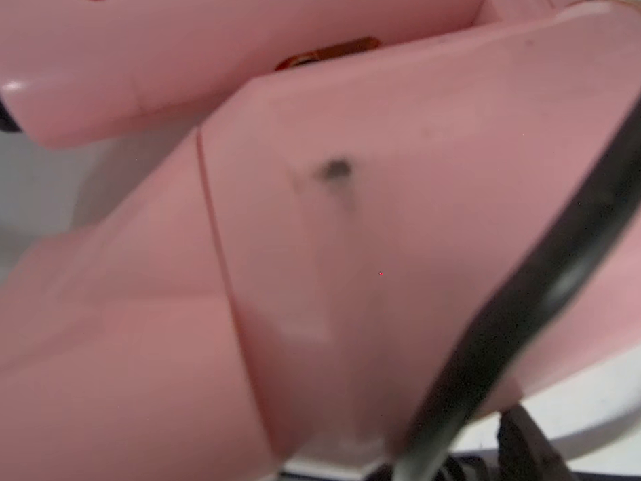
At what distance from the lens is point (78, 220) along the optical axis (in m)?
0.112

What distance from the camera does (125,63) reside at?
0.083m

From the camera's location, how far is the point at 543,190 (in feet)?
0.193

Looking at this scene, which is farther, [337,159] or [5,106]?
[5,106]

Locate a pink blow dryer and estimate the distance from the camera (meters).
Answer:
(372, 163), 0.056 meters

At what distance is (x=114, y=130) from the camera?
94 millimetres

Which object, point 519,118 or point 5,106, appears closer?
point 519,118

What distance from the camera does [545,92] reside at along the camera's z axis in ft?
0.195

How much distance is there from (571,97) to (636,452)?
0.408 ft

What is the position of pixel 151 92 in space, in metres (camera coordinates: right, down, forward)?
(-0.031, -0.026, 0.087)

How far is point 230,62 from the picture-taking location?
0.287ft

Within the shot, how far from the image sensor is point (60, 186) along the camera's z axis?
111 millimetres

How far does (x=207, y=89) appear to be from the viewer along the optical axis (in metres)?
0.090

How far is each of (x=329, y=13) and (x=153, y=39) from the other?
32 mm

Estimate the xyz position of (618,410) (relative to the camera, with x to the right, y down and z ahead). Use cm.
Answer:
(9.0, 4.8, 13.4)
